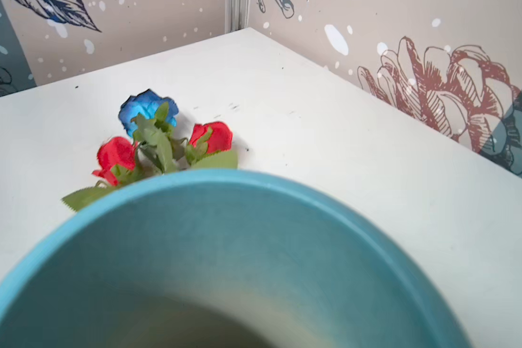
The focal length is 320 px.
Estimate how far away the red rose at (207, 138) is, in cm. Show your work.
Physical span ≈ 5.3 cm
Opposite edges: (189, 141), (232, 135)
Apparent span = √((232 - 189)² + (141 - 135)²) = 43 px
Depth = focal length · physical span / apparent span = 320 · 5.3 / 43 = 39.4 cm
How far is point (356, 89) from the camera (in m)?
0.55
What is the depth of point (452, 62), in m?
0.45
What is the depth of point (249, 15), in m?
0.75
